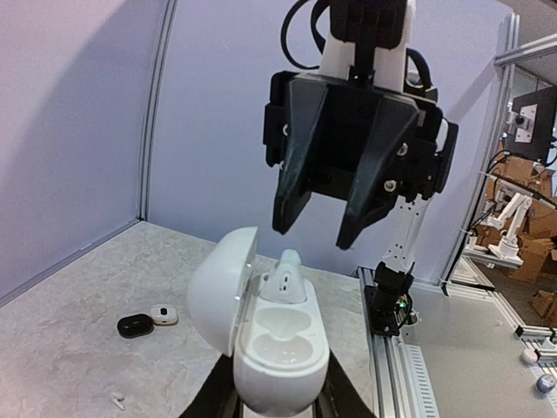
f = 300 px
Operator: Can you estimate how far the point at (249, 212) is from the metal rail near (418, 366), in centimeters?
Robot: About 62.1 cm
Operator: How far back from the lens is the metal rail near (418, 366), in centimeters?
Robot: About 49.2 cm
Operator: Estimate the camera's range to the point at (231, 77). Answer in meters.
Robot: About 0.795 m
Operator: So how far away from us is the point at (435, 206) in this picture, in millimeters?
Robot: About 782 mm
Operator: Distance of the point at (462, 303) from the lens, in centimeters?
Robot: About 74.5 cm
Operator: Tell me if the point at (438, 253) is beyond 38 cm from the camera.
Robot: Yes
